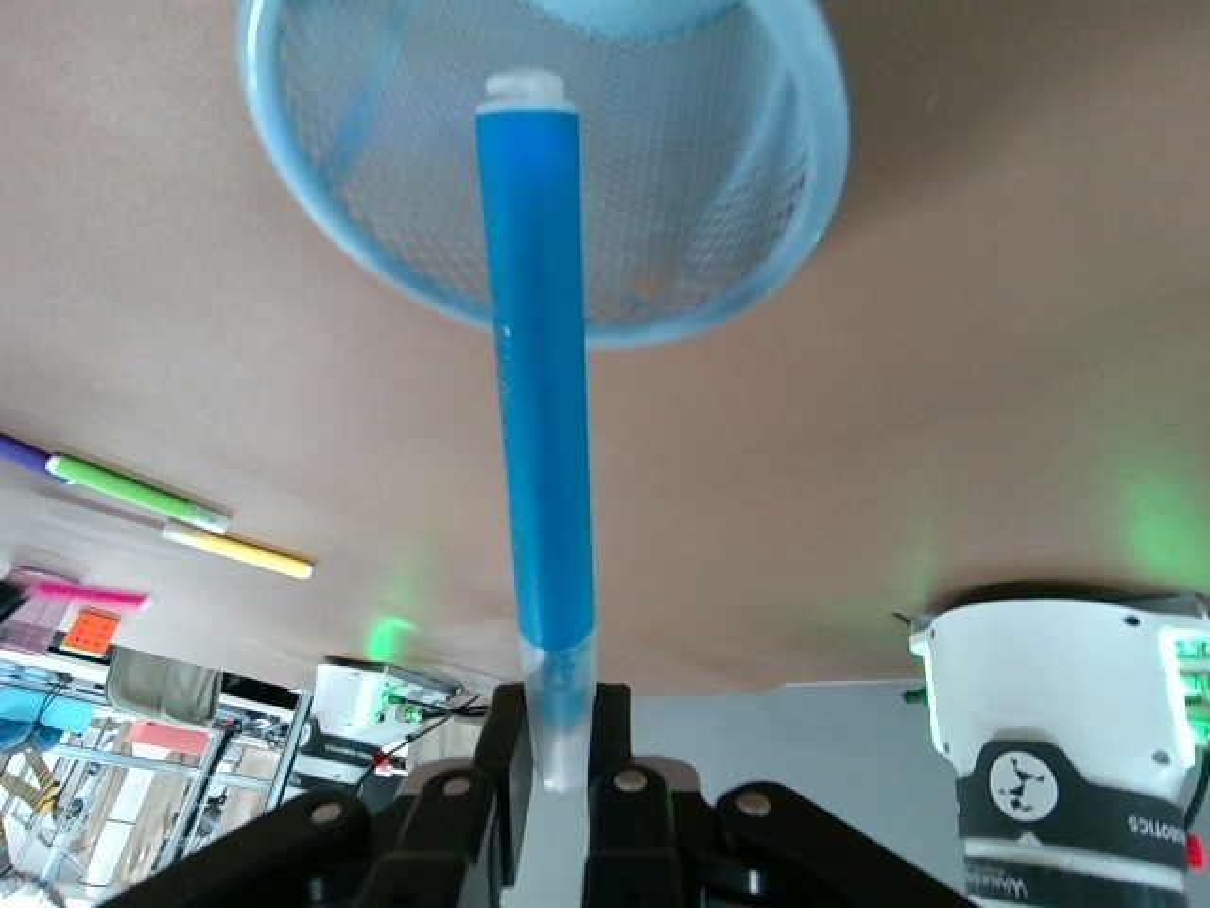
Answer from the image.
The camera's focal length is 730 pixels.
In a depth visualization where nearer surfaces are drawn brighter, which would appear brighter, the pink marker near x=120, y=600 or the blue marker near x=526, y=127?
the blue marker

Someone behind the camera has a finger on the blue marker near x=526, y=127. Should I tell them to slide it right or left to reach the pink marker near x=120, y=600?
left

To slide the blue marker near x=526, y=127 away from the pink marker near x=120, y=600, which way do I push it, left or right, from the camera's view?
right

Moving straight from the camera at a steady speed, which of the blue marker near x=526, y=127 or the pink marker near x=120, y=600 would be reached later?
the pink marker

